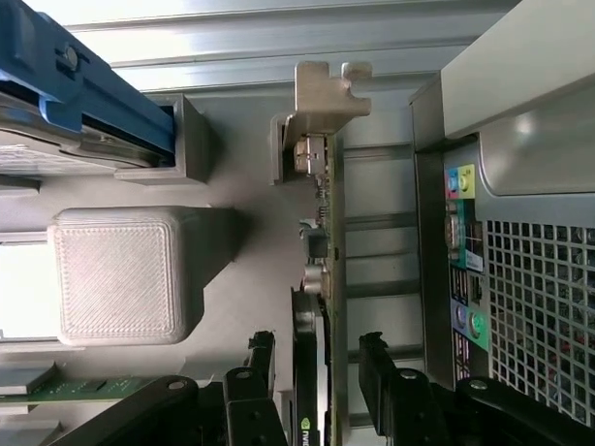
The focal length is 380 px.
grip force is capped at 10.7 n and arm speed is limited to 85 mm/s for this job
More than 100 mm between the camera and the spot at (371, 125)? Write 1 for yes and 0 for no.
1
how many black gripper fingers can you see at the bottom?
two
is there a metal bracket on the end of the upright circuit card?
yes, there is
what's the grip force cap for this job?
10.7 n
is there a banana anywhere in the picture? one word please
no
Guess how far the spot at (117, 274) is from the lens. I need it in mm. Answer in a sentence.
It's about 76 mm away.
